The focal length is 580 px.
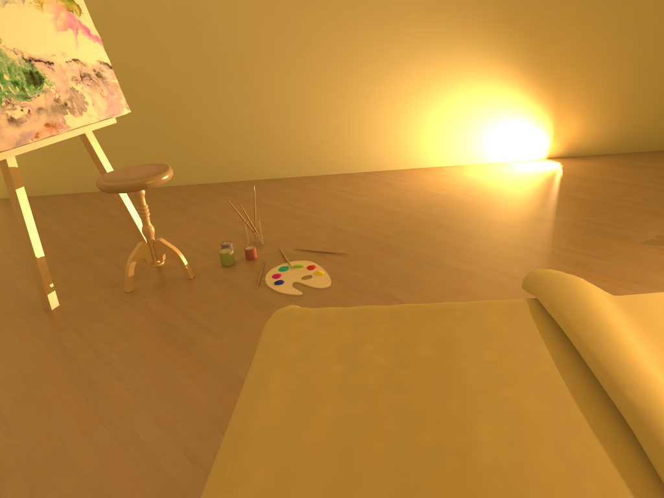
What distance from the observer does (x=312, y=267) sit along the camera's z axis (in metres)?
2.82

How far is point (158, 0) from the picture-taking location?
3.96 m

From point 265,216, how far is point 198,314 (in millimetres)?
1218

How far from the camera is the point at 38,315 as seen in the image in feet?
8.74

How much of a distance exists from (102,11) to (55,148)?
3.68 feet

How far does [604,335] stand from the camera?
121 centimetres

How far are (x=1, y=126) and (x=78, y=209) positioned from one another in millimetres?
1714

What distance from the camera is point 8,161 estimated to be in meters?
2.59

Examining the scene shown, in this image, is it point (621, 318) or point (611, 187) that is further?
point (611, 187)

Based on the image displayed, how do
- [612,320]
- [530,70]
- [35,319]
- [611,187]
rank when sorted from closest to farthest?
1. [612,320]
2. [35,319]
3. [611,187]
4. [530,70]

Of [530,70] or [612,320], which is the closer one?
[612,320]

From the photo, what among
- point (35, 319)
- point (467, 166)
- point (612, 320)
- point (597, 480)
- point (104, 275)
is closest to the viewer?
point (597, 480)

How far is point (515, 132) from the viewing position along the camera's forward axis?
4103mm

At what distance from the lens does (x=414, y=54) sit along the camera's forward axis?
156 inches

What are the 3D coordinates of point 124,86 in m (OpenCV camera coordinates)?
(-1.53, -1.19, 4.22)

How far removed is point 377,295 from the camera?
251 centimetres

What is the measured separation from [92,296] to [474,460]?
7.50ft

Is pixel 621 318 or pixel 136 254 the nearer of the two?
pixel 621 318

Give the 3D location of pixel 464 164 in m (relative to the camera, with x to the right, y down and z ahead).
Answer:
(0.97, -0.62, 4.23)

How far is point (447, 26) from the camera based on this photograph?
12.7 ft

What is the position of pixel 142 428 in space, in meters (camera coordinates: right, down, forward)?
(-0.61, 0.58, 1.85)

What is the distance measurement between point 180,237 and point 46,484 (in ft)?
6.29

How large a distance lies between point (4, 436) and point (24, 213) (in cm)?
113
